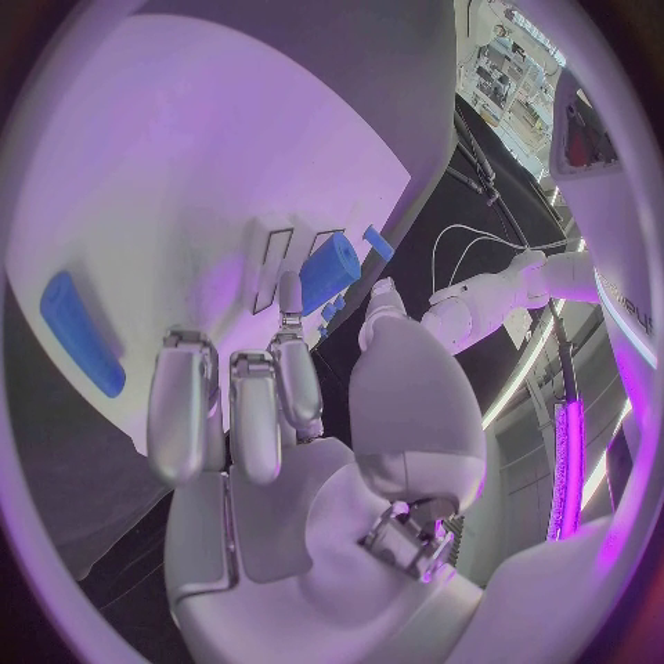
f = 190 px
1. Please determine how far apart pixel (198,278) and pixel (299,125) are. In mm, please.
Roughly 78 mm
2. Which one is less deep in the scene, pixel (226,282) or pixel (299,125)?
Pixel (299,125)
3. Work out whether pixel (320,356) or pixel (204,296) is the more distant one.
Pixel (320,356)
